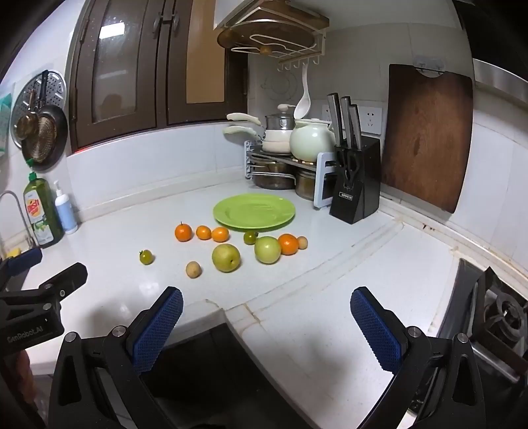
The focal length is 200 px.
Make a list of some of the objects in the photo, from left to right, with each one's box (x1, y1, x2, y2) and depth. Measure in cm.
- small green tomato: [139, 250, 154, 265], 34.4 cm
- orange fruit: [174, 223, 192, 242], 41.7 cm
- small brown fruit: [185, 261, 202, 279], 32.3 cm
- orange fruit: [196, 225, 212, 240], 42.7 cm
- green apple: [212, 244, 241, 273], 32.6 cm
- orange fruit: [212, 227, 229, 242], 41.9 cm
- green plate: [213, 193, 295, 229], 55.9 cm
- small green tomato: [243, 231, 258, 245], 41.6 cm
- green apple: [254, 236, 281, 264], 35.0 cm
- orange fruit: [278, 234, 299, 255], 38.0 cm
- white ladle: [293, 62, 311, 119], 60.5 cm
- orange fruit: [297, 236, 308, 250], 40.1 cm
- black knife block: [330, 136, 381, 224], 48.3 cm

